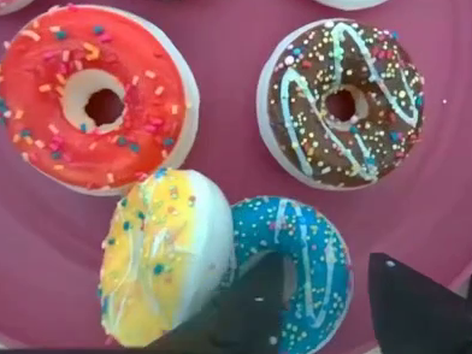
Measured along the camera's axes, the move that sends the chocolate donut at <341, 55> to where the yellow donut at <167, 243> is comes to 39 mm to the left, 49 mm down and 25 mm back.
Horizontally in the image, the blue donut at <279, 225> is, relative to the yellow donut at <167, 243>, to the right.
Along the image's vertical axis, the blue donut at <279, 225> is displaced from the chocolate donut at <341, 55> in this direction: down.
